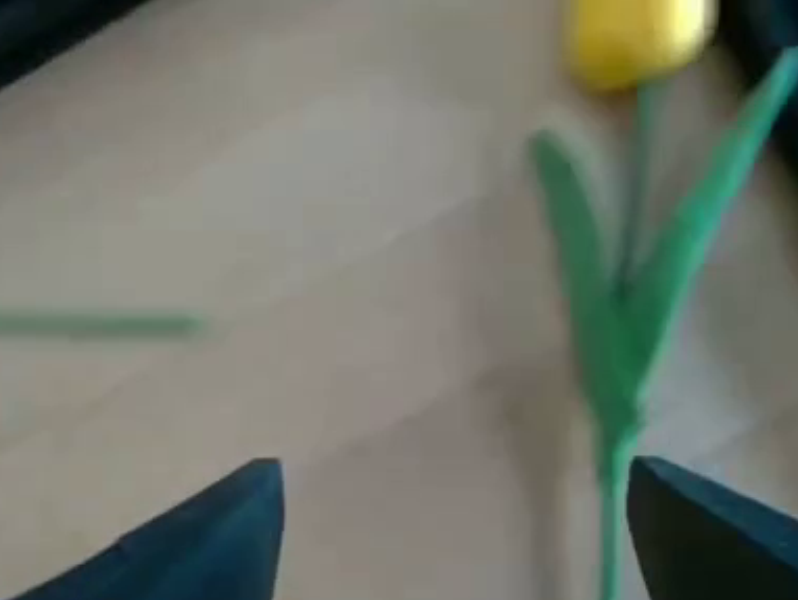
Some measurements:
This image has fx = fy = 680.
> Which horizontal and vertical shift centers the end effector on the yellow tulip at (636,34)?
5.4 cm right, then 7.6 cm up
> From this vantage point, how far off is the yellow tulip at (636,34)?
18.4 cm
